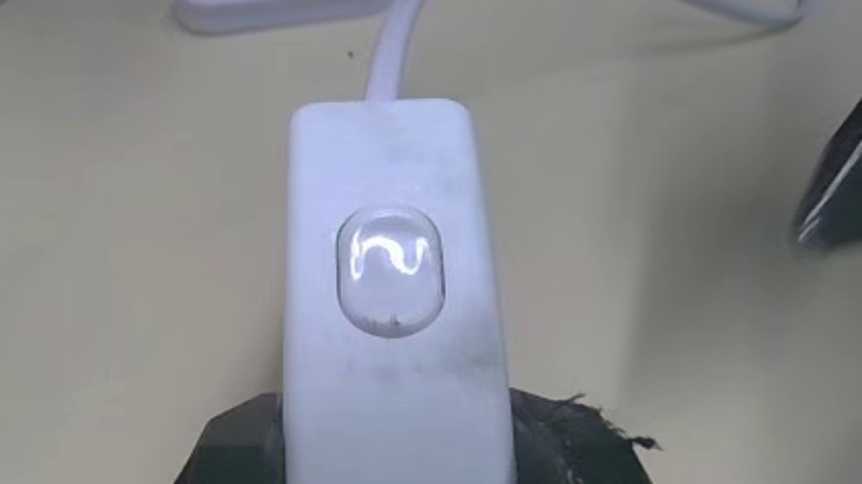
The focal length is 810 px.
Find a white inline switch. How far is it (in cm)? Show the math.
Location: (397, 331)
Edge pixels: (286, 325), (500, 317)
Apparent span = √((500 - 286)² + (325 - 317)²) = 214 px
Real span ≈ 2.3 cm
Depth = focal length · real span / apparent span = 810 · 2.3 / 214 = 8.7 cm
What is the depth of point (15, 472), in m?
0.166
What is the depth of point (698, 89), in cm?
22.9
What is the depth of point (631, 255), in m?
0.193
